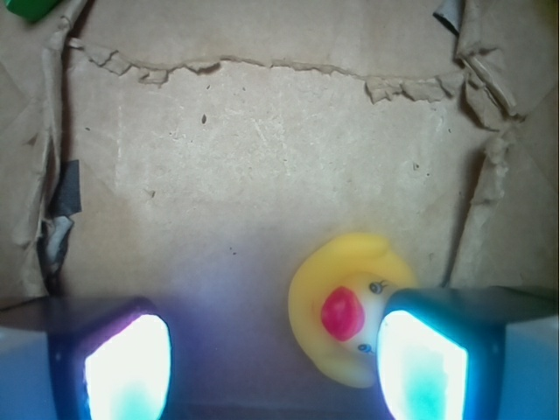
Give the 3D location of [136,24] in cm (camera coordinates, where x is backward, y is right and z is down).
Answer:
(-7.5, -3.6, -5.2)

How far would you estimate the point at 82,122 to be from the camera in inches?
2.91

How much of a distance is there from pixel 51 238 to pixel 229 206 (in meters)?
0.047

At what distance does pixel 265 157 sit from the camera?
0.246 ft

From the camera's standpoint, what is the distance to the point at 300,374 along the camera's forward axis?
73 mm

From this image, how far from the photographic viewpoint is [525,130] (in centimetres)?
7.0

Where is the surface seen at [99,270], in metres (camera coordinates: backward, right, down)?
(-0.074, -0.044, 0.015)

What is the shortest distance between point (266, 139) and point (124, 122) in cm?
3.8

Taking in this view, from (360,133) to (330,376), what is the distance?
63 mm

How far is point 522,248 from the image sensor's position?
0.230ft

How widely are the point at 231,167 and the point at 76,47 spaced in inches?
2.15

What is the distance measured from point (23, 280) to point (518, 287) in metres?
0.126

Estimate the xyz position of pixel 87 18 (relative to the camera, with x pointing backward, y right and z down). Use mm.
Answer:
(-75, -51, -55)

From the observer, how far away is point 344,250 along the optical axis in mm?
72

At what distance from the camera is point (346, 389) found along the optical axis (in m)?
0.072

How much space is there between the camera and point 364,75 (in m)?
0.074

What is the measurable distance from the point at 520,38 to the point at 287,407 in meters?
0.118

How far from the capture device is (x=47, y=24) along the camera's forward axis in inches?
2.88
